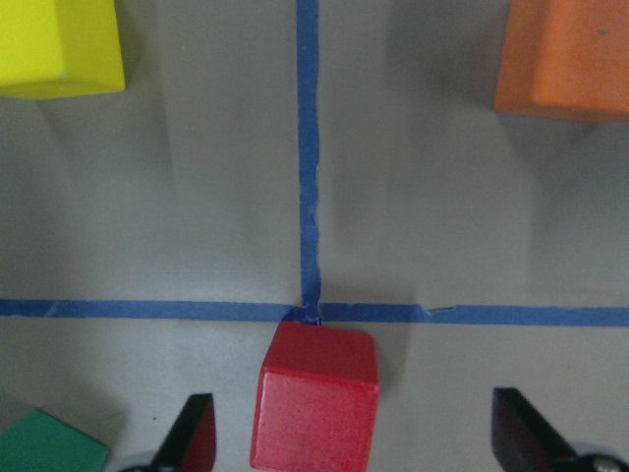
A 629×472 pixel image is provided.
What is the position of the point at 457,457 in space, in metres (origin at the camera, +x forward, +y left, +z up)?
(0.237, -0.072, -0.118)

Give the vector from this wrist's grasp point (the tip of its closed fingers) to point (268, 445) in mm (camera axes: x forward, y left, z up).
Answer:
(29, 32, -29)

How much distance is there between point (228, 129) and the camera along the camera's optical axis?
0.701 feet

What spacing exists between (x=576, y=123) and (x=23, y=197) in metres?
0.267

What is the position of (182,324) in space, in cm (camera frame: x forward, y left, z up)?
(23.6, 7.2, -4.8)

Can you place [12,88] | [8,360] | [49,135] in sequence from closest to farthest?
1. [12,88]
2. [49,135]
3. [8,360]

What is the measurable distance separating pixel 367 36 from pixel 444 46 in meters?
0.034

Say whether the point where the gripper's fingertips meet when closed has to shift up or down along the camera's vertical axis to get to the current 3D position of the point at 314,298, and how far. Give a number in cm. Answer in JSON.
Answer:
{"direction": "up", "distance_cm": 2.7}

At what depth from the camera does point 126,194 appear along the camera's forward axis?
8.83 inches

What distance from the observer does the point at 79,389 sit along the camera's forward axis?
249 millimetres

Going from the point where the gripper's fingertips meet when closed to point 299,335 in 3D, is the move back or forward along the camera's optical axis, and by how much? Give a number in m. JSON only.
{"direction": "forward", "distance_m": 0.055}

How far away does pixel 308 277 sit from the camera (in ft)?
0.738

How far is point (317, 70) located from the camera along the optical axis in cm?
20.5

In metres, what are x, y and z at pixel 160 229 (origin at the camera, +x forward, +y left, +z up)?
(0.227, 0.080, 0.002)

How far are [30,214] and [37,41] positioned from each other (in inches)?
3.95

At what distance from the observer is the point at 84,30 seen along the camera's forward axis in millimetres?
176

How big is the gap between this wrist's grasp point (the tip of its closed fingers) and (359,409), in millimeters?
26

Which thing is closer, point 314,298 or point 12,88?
point 12,88

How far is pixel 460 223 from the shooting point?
21.3 cm

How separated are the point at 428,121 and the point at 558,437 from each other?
0.451ft

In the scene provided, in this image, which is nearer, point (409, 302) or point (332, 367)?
point (332, 367)

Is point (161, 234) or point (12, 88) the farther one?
point (161, 234)

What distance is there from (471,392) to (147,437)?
0.578 ft

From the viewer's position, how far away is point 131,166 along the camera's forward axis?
0.726 ft

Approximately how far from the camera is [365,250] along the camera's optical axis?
0.721 ft

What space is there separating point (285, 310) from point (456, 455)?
118 mm

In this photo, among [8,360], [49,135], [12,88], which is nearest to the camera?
[12,88]
